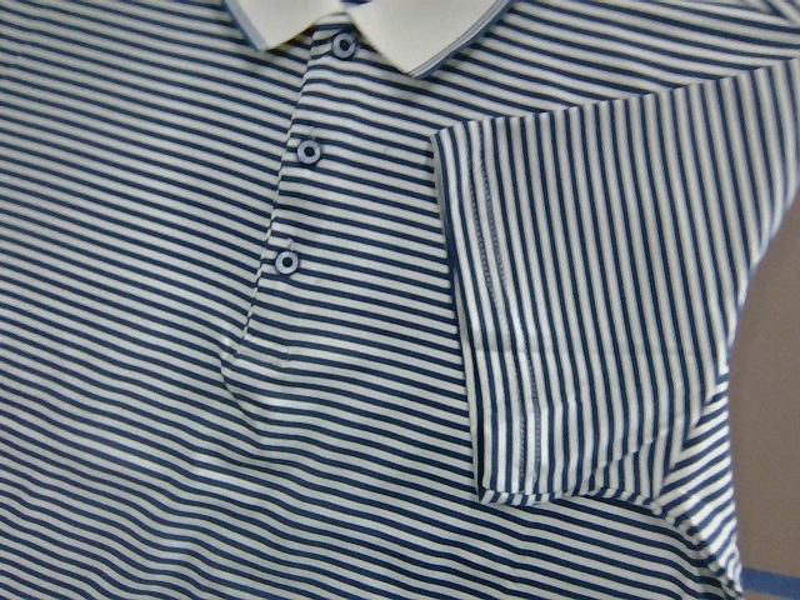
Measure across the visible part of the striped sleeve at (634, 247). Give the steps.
Actual size: about 16.2 cm
Endpoints: (615, 100), (665, 483)
Size in pixels = sqrt((665 - 615)^2 + (483 - 100)^2) = 386 px
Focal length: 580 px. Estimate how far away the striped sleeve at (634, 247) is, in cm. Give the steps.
Depth = focal length * actual size / size in pixels = 580 * 16.2 / 386 = 24.3 cm
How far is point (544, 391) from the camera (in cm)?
24.7
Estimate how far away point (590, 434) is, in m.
0.24
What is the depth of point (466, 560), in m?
0.25
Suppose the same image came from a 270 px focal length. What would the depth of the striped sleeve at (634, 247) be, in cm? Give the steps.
Depth = focal length * actual size / size in pixels = 270 * 16.2 / 386 = 11.3 cm
